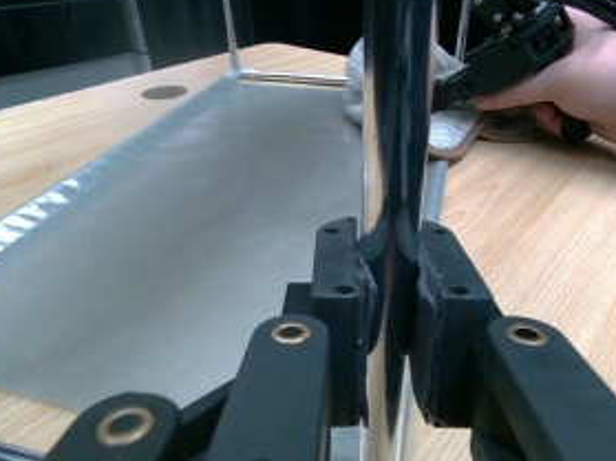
> Checking: how far is pixel <601, 124> from my camera right now? (in cm)
Roughly 35.3 cm from the viewpoint.
> camera to pixel <18, 314> distance pls
(in cm)
Maybe 25.2 cm.
> Between pixel <378, 358> and pixel <334, 7>, which is at greater depth?
Pixel <334, 7> is further.
> Find the distance between pixel <18, 314> and pixel <378, 358>. (in cm)
About 22.9 cm apart.
> How far is pixel <208, 261> from where the picture was taken? (in cm)
Pixel <208, 261> sits about 28.4 cm away.
> How far is pixel <80, 80> away from pixel <601, 124>? (in cm)
My estimate is 169.7 cm.
> Give the depth of pixel <460, 296> relative to the camera. (in cm)
7.5 cm from the camera.
> Find the real distance, not the image one, between pixel <460, 296> and pixel <208, 261>. (in cm)
It comes to 22.4 cm.
